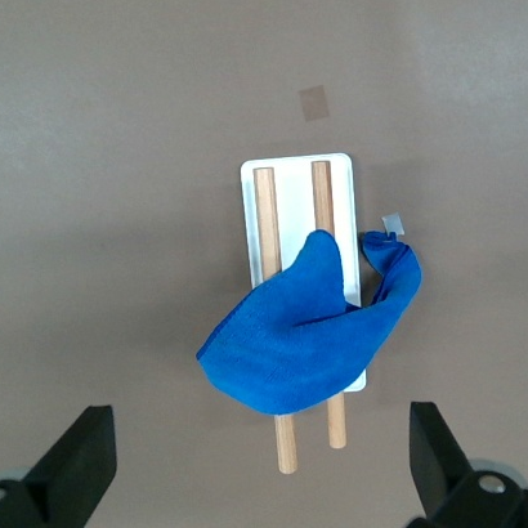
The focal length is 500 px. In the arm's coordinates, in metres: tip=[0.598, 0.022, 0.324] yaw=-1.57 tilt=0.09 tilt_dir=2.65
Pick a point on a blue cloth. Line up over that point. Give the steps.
Blue cloth: pixel (294, 344)
Going straight down, the gripper lands at: (293, 266)
Offset right in the picture ~ 0.000 m
Offset up in the picture ~ -0.052 m
Picture right, in the arm's axes = (cos(yaw), sin(yaw)) = (cos(-1.57), sin(-1.57)) = (0.001, -1.000)
Picture up, in the arm's axes = (-sin(yaw), cos(yaw)) = (1.000, 0.001)
Move = offset right * picture right + offset up * picture up = 0.000 * (0.001, -1.000) + (-0.052) * (1.000, 0.001) = (-0.052, 0.000) m
New position = tip + move = (0.598, 0.022) + (-0.052, 0.000) = (0.546, 0.022) m
Distance to move = sqrt((-0.052)**2 + 0.000**2) = 0.052 m
Lined up to begin with (within 0.02 m)? 0.052 >= 0.02, so no
